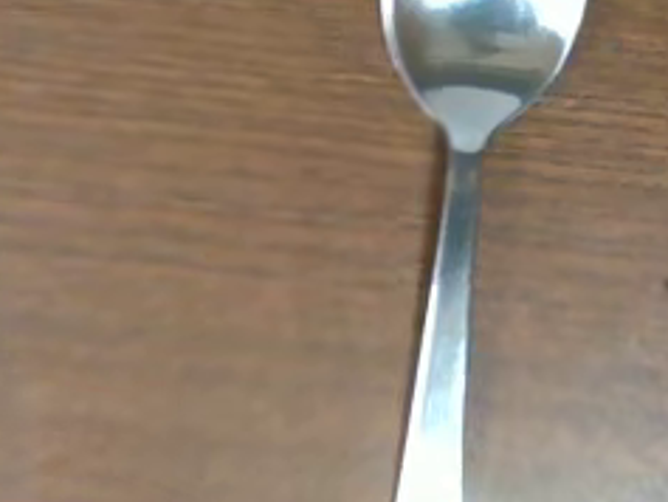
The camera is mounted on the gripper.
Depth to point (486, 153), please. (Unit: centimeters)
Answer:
19.8
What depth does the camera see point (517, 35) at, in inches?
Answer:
7.1
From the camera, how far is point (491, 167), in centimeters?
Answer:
19.9
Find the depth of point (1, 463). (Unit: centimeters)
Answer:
22.6
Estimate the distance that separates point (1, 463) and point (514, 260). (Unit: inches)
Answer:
5.1
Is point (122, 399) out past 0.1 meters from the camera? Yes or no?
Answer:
yes
